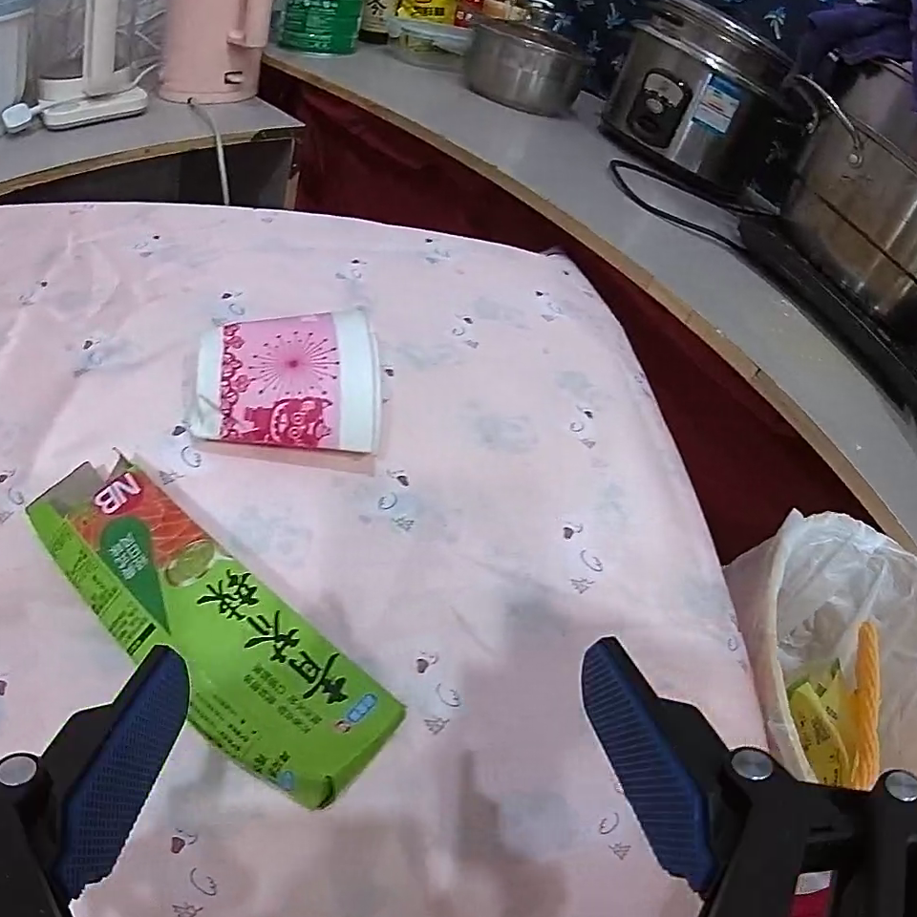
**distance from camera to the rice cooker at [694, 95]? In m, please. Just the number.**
0.542

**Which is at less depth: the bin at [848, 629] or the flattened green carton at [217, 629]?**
flattened green carton

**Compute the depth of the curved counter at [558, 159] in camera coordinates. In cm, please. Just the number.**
56.0

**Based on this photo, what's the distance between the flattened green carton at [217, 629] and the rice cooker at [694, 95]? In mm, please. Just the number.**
786

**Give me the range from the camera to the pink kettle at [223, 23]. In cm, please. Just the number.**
55.6

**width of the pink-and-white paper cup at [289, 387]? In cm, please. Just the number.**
8.4

